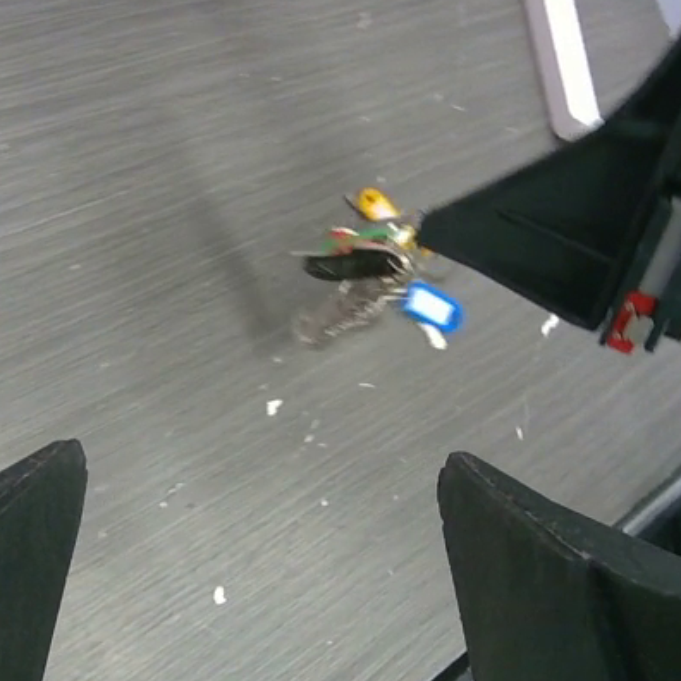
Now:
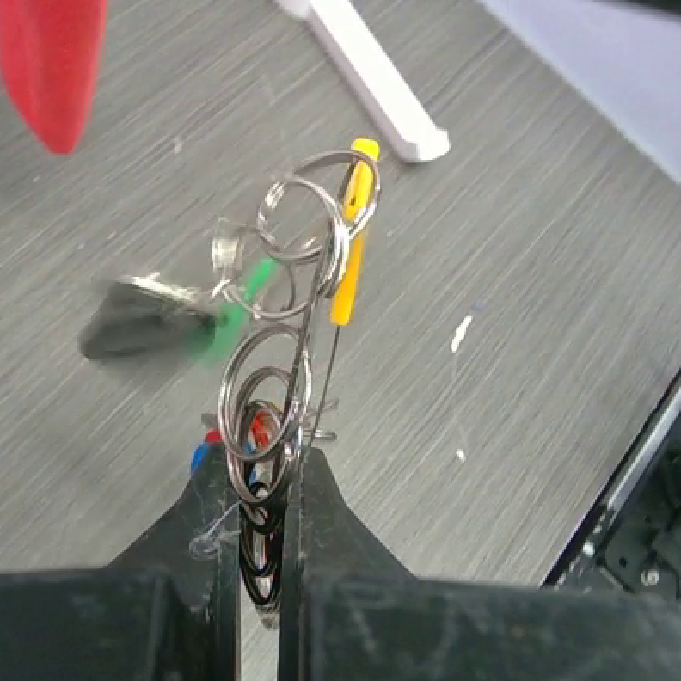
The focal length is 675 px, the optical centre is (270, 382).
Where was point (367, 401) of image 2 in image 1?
[456, 346]
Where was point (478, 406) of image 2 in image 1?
[547, 394]
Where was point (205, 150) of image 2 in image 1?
[388, 39]
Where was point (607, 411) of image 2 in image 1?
[649, 447]
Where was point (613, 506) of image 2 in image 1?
[628, 533]
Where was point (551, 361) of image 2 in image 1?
[618, 381]
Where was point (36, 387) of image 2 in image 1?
[158, 195]
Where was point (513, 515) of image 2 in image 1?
hidden
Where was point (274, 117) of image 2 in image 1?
[458, 39]
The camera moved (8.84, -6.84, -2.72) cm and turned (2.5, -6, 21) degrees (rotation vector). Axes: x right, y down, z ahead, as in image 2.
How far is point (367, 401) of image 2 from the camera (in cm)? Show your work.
In image 1: (456, 346)
Lens distortion: small
Without the rotation = (456, 346) rotated by (-2.5, 6, -21) degrees = (511, 295)
Disparity in x = 511 − 367 = 144 px
Pixels from centre = 511 − 270 = 241 px
Depth = (focal length × move right − pixels from centre × move ahead) ÷ disparity = (675 × 8.84 − 241 × (-2.72)) ÷ 144 = (5967 − (-655.52)) ÷ 144 = 6622.52 ÷ 144 = 46.0 cm
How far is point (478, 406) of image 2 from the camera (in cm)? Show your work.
In image 1: (547, 394)
Lens distortion: small
Without the rotation = (547, 394) rotated by (-2.5, 6, -21) degrees = (622, 306)
Disparity in x = 622 − 478 = 144 px
Pixels from centre = 622 − 270 = 352 px
Depth = (focal length × move right − pixels from centre × move ahead) ÷ disparity = (675 × 8.84 − 352 × (-2.72)) ÷ 144 = (5967 − (-957.44)) ÷ 144 = 6924.44 ÷ 144 = 48.1 cm
